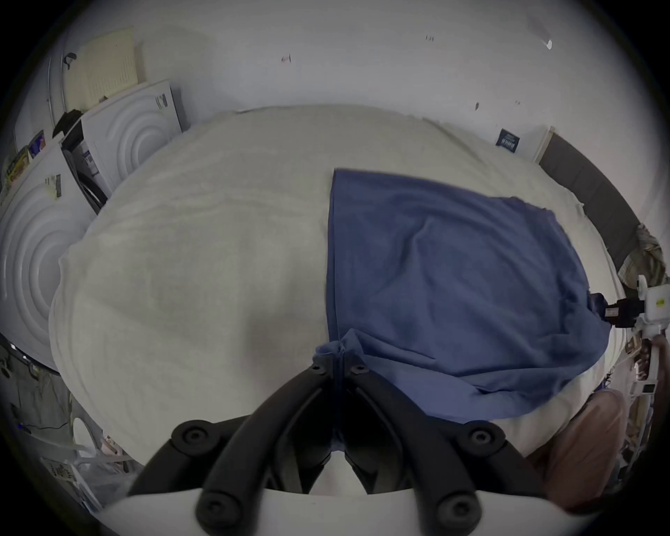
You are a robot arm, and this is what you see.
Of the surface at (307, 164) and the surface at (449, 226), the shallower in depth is the surface at (449, 226).
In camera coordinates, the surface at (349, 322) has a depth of 16.7 centimetres.
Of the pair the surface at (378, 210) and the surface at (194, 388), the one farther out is the surface at (378, 210).
